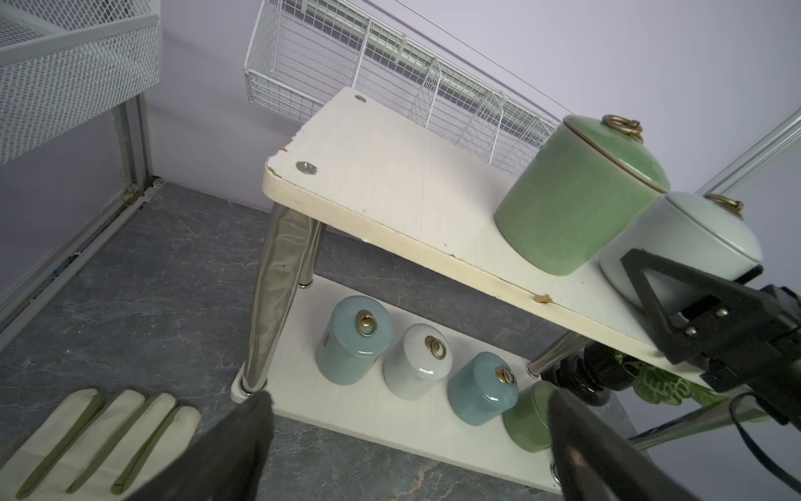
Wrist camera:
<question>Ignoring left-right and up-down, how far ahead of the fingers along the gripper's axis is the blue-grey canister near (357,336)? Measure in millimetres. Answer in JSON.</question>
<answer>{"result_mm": 189}</answer>
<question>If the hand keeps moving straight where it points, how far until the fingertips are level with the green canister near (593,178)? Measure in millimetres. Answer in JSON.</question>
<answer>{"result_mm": 110}</answer>
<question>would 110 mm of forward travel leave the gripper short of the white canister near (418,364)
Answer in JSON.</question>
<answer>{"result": true}</answer>
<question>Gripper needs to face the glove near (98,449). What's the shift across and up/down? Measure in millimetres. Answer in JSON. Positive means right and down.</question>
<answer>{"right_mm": -305, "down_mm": 207}</answer>
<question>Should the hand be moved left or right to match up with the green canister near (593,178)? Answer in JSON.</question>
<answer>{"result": "right"}</answer>
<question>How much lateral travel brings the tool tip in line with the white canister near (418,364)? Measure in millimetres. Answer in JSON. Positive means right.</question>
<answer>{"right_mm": 18}</answer>
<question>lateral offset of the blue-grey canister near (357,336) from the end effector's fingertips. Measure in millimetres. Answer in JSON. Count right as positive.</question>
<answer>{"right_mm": -55}</answer>
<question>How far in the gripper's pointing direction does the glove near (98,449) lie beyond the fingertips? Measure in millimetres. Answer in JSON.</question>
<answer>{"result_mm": 102}</answer>
